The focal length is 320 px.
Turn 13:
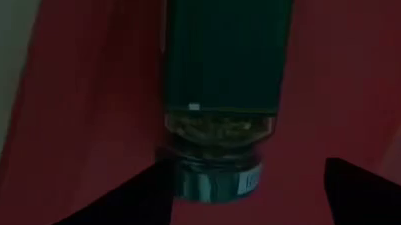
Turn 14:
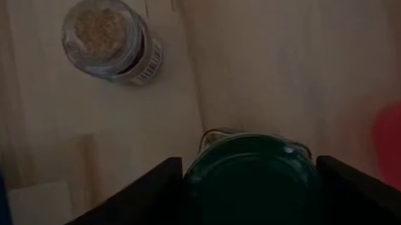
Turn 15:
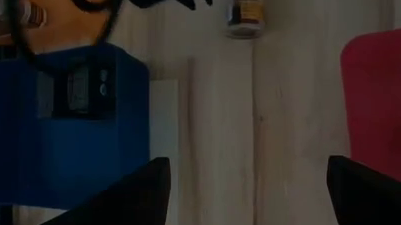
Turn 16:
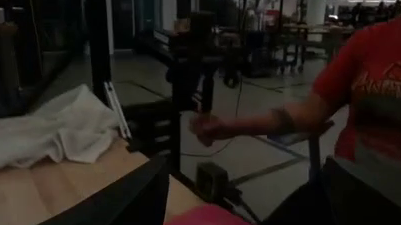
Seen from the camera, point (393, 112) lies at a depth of 607 millimeters.
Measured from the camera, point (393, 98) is 603 millimeters away.
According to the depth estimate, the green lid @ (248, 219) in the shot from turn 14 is 85 millimeters from the camera.
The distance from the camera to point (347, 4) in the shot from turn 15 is 315 millimeters.
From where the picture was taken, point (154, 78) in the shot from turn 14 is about 208 millimeters away.
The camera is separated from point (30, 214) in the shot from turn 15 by 489 millimeters.
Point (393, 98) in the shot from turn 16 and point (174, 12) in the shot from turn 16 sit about 4742 millimeters from each other.
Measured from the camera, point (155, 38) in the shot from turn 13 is 145 millimeters away.
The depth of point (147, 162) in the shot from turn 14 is 208 millimeters.
